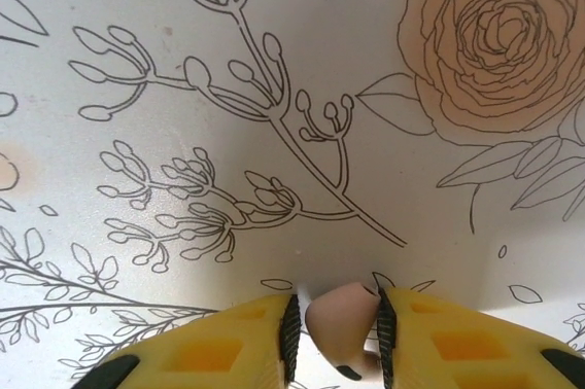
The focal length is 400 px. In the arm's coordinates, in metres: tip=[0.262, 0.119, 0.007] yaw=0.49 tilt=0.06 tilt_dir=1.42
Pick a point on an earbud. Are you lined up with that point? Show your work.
Earbud: at (340, 318)
Going straight down, the gripper lands at: (337, 307)
Error right in the picture ≈ 0.000 m
Error up in the picture ≈ 0.002 m
Picture right, in the arm's axes = (cos(yaw), sin(yaw)) = (cos(0.49), sin(0.49)) = (0.882, 0.471)
Picture up, in the arm's axes = (-sin(yaw), cos(yaw)) = (-0.471, 0.882)
Move = error right × picture right + error up × picture up = 0.000 × (0.882, 0.471) + 0.002 × (-0.471, 0.882) = (-0.001, 0.002) m
Target = tip + move = (0.262, 0.119) + (-0.001, 0.002) = (0.261, 0.121) m
Distance to move = √((-0.001)² + 0.002²) = 0.002 m
Lined up (within 0.02 m)? 0.002 < 0.02, so yes
